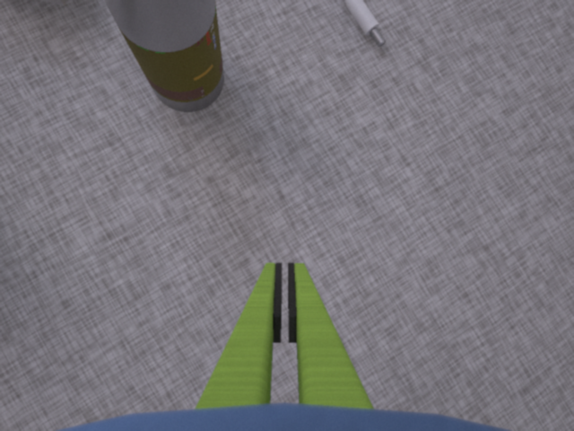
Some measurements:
What's the range from the camera to the bottle at (175, 48) (millimeters)? Roughly is fine. Digits only. -> 163
What's the range from the camera to the plug at (365, 20) (millimeters)? Roughly is fine. Digits only. -> 240
What's the range from the camera to pixel (175, 210) (millimeters)? Roughly is fine. Digits only. -> 224
What's the range from the camera to pixel (501, 232) (millimeters)? Roughly is fine. Digits only. -> 243
What's the range from the camera to pixel (488, 324) (millimeters)? Roughly is fine. Digits only. -> 236
What's the range from the camera to pixel (329, 234) (millimeters)? Roughly is fine. Digits only. -> 232
Could you estimate how far pixel (287, 393) is from the camera (millimeters)? Roughly is fine. Digits only. -> 220
In this picture, how far from the camera is pixel (201, 155) (millimeters)? Roughly is fine. Digits only. -> 229
